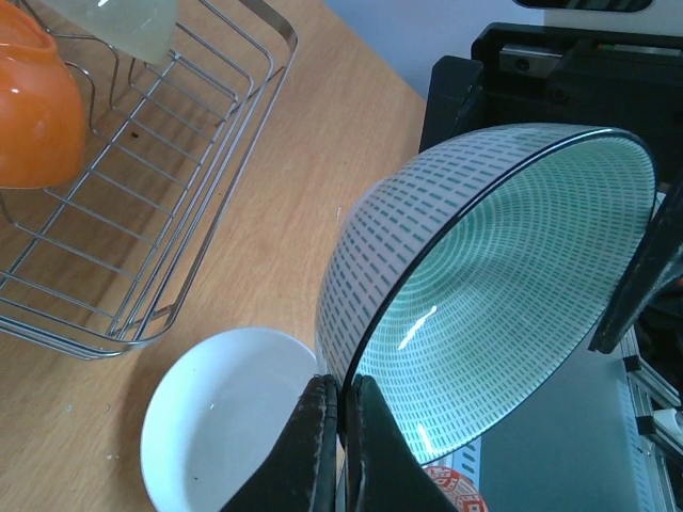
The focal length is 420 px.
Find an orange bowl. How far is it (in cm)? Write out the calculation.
Location: (41, 109)
Endpoints: (42, 31), (42, 186)
Apparent size = 186 - 31 = 155 px
True size ≈ 7.8 cm
Depth = focal length × true size / apparent size = 420 × 7.8 / 155 = 21.1 cm
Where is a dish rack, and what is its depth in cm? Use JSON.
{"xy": [96, 244], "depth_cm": 29.6}
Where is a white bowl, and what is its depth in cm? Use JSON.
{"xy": [221, 405], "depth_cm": 29.7}
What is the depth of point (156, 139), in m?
0.362
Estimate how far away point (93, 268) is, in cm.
28.8
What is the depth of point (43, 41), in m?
0.206
